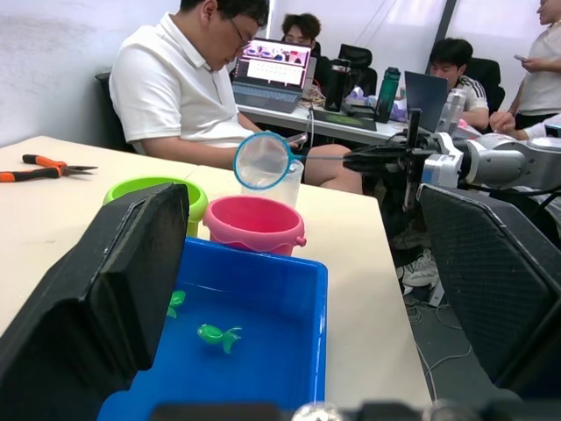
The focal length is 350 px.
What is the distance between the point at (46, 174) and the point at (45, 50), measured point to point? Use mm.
approximately 334 millimeters

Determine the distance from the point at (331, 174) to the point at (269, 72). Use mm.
approximately 712 millimeters

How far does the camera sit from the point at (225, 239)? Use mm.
approximately 352 millimeters

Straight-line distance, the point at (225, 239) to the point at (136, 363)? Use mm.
approximately 284 millimeters

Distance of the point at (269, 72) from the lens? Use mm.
approximately 1482 millimeters

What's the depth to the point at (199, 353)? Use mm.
approximately 304 millimeters

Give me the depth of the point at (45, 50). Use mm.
approximately 736 millimeters

